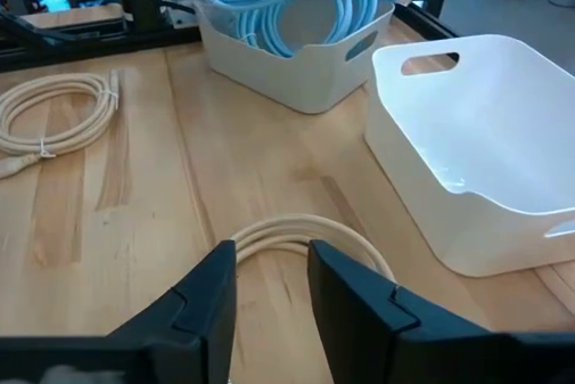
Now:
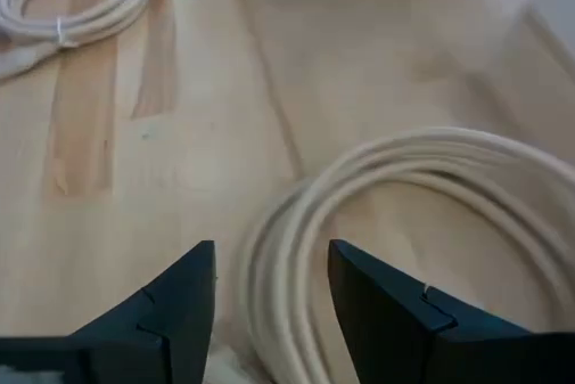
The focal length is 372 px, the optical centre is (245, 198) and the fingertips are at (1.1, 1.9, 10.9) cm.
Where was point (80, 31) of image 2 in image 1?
[57, 146]
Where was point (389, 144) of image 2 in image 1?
[274, 222]
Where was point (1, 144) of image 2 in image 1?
out of view
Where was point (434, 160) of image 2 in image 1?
[299, 234]
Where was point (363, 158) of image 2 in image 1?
[256, 232]
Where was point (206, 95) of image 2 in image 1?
[151, 192]
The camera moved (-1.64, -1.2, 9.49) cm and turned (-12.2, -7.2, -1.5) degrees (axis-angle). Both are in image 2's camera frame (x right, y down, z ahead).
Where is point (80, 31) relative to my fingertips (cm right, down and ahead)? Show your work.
In image 1: (57, 146)
Lens distortion: small
With the camera's turn undone = (57, 146) rotated by (12.2, 7.2, 1.5) degrees = (107, 62)
Shift in y = 62 - 31 = 31 px
Pixels from centre = 62 - 198 = -136 px
Depth = (focal length * move down - pixels from centre * move ahead) / shift = (372 * (-1.2) - (-136) * 9.49) / 31 = (-446.4 - (-1290.64)) / 31 = 844.24 / 31 = 27.2 cm
Right of the camera ~ -12.2 cm
Down from the camera ~ -12.4 cm
Offset = (right, down, depth) - fingertips = (-12.2, -12.4, 27.2) - (1.1, 1.9, 10.9) = (-13.3, -14.3, 16.3) cm
Between the fingers? no
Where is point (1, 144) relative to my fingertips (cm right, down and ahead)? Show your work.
In image 1: out of view, so can't triangulate
Depth ~ 23.0 cm
Right of the camera ~ -15.3 cm
Down from the camera ~ -3.4 cm
Offset = (right, down, depth) - fingertips = (-15.3, -3.4, 23.0) - (1.1, 1.9, 10.9) = (-16.4, -5.3, 12.1) cm
Between the fingers? no
